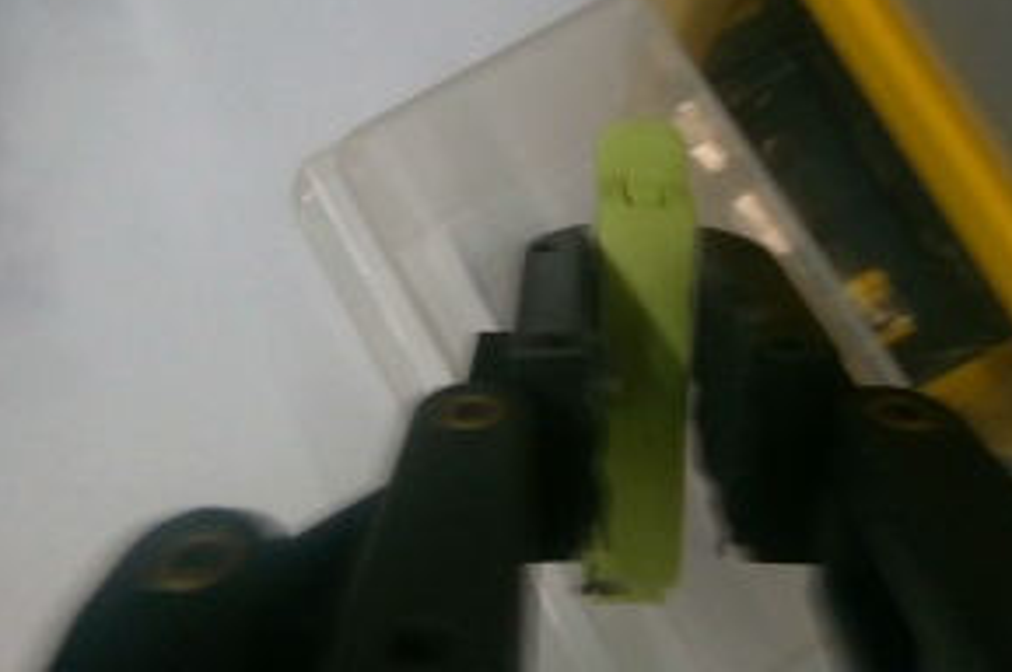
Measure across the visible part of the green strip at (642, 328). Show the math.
Actual size ≈ 5.6 cm
Endpoints: (635, 600), (648, 121)
Apparent size = √((648 - 635)² + (600 - 121)²) = 479 px
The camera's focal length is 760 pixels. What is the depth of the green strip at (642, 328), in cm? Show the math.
Depth = focal length · actual size / apparent size = 760 · 5.6 / 479 = 8.9 cm
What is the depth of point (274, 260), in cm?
23.7
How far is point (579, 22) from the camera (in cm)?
14.5
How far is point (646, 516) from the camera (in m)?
0.088
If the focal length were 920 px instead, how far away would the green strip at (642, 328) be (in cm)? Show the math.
Depth = focal length · actual size / apparent size = 920 · 5.6 / 479 = 10.8 cm
